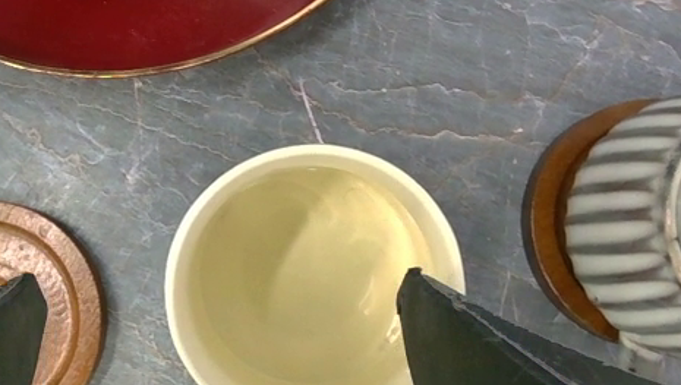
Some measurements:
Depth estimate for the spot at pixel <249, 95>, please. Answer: 29.5 cm.
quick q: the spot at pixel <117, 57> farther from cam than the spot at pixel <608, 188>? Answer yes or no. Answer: Yes.
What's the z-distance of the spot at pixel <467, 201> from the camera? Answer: 30.1 cm.
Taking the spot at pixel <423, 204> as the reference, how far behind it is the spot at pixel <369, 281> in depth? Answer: 7.5 cm.
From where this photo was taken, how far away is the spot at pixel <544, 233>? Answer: 29.2 cm.
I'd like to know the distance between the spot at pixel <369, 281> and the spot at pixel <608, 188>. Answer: 9.4 cm.
